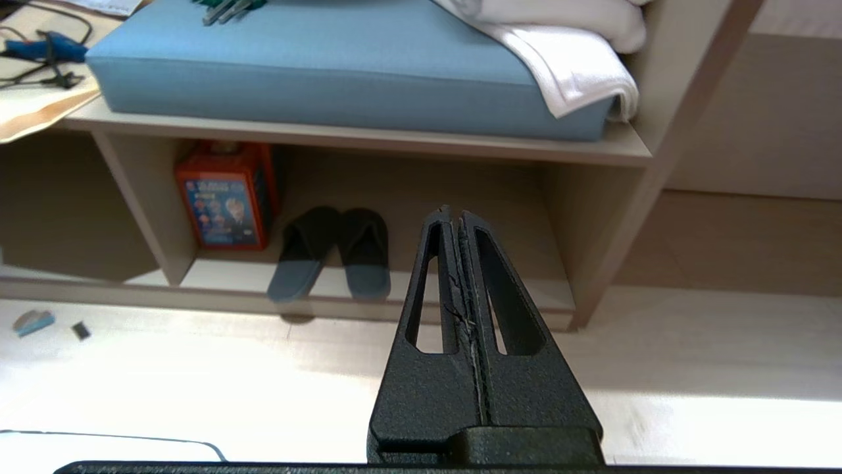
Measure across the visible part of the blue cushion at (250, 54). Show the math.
Actual size ≈ 57.4 cm
Edge pixels: (96, 45), (529, 71)
Size in the image = √((529 - 96)² + (71 - 45)²) = 434 px
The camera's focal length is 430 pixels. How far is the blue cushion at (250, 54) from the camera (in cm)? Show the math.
Distance from the camera = focal length · actual size / size in the image = 430 · 57.4 / 434 = 56.9 cm
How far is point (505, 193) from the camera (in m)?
1.08
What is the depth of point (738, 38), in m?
0.48
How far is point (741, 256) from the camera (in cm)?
106.9
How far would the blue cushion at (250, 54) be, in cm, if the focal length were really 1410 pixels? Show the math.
Distance from the camera = focal length · actual size / size in the image = 1410 · 57.4 / 434 = 186.5 cm
